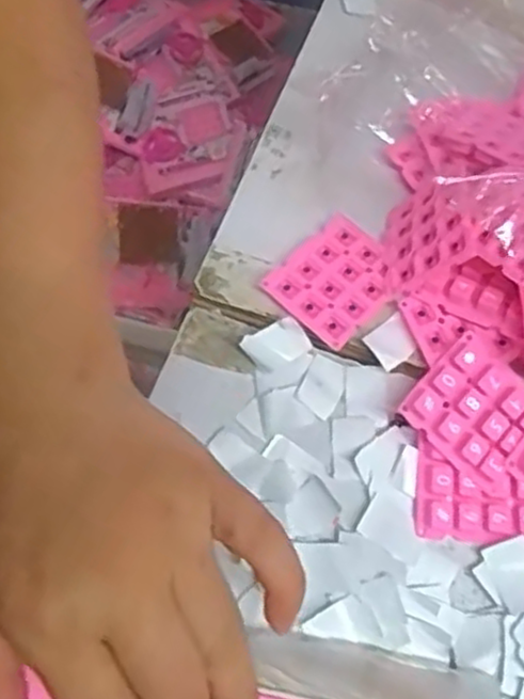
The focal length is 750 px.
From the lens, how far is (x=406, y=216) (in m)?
0.377

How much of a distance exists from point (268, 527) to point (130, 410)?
6.2cm

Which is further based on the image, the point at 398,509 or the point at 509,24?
the point at 509,24

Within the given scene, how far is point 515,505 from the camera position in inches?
13.48

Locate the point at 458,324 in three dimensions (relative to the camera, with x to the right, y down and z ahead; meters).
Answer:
(0.095, -0.013, 0.355)

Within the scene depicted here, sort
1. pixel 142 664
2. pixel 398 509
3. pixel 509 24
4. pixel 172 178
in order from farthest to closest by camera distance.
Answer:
1. pixel 172 178
2. pixel 509 24
3. pixel 398 509
4. pixel 142 664

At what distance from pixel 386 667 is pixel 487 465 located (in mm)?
94

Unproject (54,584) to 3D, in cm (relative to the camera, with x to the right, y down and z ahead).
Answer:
(-5.9, 6.7, 23.2)

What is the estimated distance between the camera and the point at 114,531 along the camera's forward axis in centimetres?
23.9

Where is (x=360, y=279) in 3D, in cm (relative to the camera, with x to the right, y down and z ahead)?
(4.9, -3.6, 36.7)

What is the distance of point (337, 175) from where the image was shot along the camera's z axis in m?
0.398

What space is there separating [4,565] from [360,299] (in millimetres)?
197

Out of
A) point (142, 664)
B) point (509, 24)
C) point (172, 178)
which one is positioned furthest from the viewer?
point (172, 178)

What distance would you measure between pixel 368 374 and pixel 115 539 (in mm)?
173

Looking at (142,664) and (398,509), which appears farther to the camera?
(398,509)

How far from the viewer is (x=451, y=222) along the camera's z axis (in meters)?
0.345

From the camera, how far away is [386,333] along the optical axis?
0.361 meters

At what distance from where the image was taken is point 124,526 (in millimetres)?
240

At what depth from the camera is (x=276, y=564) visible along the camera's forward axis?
0.252 metres

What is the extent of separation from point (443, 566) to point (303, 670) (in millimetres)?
79

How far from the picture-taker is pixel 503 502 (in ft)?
1.124

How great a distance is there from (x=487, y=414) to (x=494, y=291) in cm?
5.8

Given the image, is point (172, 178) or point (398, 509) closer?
point (398, 509)
